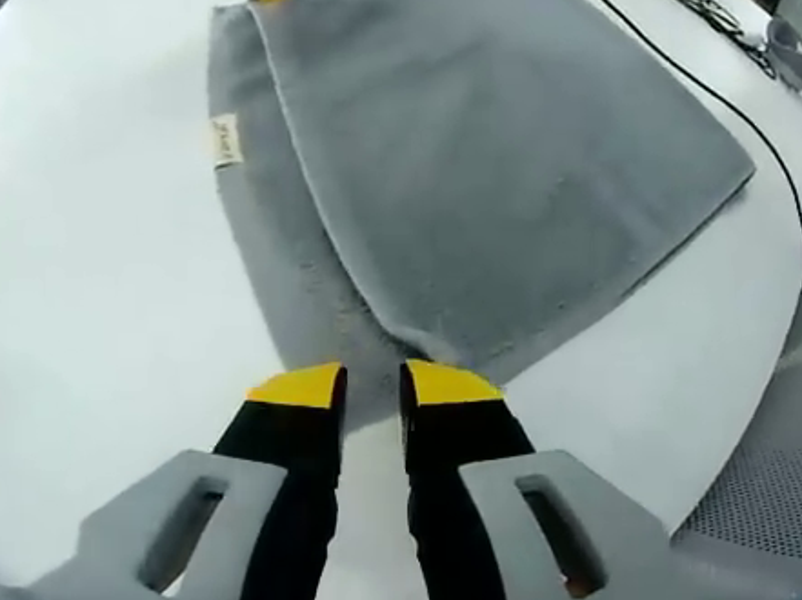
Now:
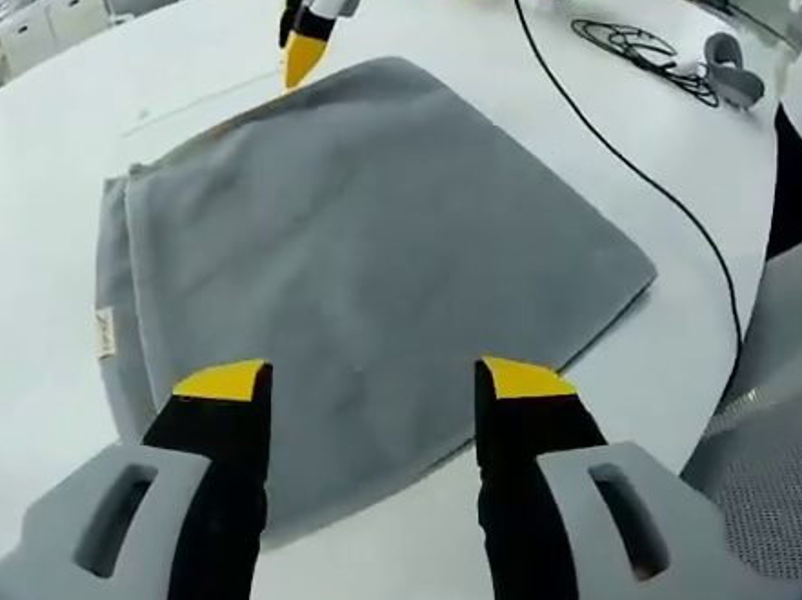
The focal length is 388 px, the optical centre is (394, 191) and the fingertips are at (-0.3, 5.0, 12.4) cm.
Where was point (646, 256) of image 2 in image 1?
[746, 152]
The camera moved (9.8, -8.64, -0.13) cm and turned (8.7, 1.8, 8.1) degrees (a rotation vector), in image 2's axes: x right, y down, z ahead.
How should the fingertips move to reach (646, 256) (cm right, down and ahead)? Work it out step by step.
Same point in image 1: (746, 152)
Lens distortion: too large to triangulate
Estimated depth: about 24.0 cm
Right of the camera: about 18.7 cm
Down from the camera: about 4.8 cm
Offset = (right, down, depth) - fingertips = (18.7, 4.8, 24.0) - (-0.3, 5.0, 12.4) = (19.0, -0.2, 11.6) cm
Between the fingers? no
